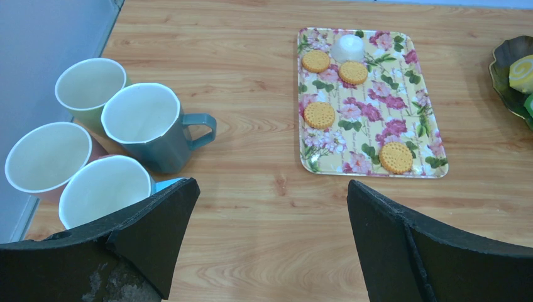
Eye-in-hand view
How far must I push the gripper forward so the fingertips line up with the white cake @ column 347, row 50?
[A] 19.6 cm
[B] 35.0 cm
B
How far ahead along the tool axis is the floral tray @ column 383, row 109 from the TCP?
[A] 48.1 cm
[B] 25.2 cm
B
How far must the arm move sideways so the gripper is aligned with the white cake @ column 347, row 50?
[A] 13.0 cm left
[B] 13.0 cm right
B
What's the lateral misalignment of the floral tray @ column 383, row 109 relative to the jaws?
[A] 18.3 cm right
[B] 18.3 cm left
A
